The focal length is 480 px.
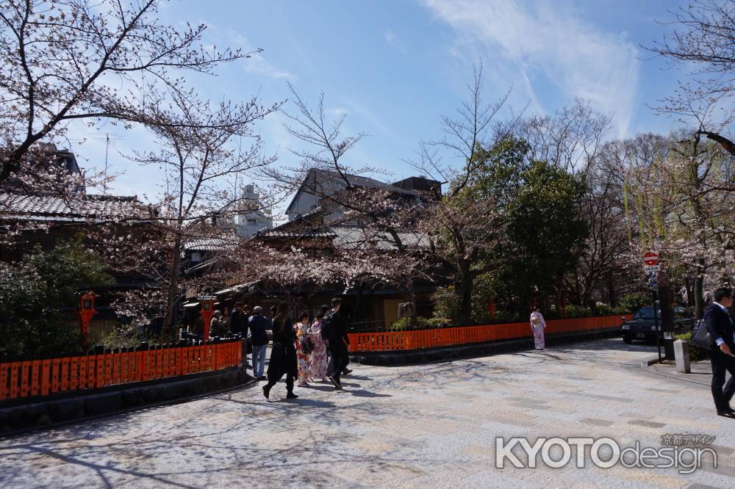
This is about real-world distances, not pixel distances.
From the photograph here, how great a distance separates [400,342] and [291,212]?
25.1 meters

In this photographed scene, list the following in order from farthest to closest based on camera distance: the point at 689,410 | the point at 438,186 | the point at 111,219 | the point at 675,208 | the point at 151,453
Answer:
the point at 438,186, the point at 675,208, the point at 111,219, the point at 689,410, the point at 151,453

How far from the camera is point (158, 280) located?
15070 millimetres

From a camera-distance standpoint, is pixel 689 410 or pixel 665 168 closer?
pixel 689 410

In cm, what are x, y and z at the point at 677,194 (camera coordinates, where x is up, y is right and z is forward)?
(148, 925, 1422)

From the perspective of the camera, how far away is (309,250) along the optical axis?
20.8 m

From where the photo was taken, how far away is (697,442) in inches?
221

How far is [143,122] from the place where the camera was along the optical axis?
28.1ft

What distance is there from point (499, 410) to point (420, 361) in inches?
280

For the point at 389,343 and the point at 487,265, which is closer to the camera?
the point at 389,343

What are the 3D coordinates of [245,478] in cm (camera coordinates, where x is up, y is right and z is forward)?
(-239, -124, 487)

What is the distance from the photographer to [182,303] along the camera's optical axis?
23.9m

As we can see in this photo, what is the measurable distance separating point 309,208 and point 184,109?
91.0 feet

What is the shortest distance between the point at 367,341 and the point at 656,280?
8.22m

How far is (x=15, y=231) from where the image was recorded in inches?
395

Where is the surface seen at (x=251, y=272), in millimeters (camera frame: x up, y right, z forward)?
(-1098, -4612, 18969)

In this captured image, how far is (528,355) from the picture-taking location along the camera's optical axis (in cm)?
1620

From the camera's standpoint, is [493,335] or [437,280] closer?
[493,335]

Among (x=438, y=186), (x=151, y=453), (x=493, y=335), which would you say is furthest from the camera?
(x=438, y=186)

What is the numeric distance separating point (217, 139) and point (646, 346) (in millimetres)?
17607

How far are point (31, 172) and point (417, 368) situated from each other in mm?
10218

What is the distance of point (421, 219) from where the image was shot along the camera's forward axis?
61.2 ft

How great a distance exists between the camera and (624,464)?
5.02 metres
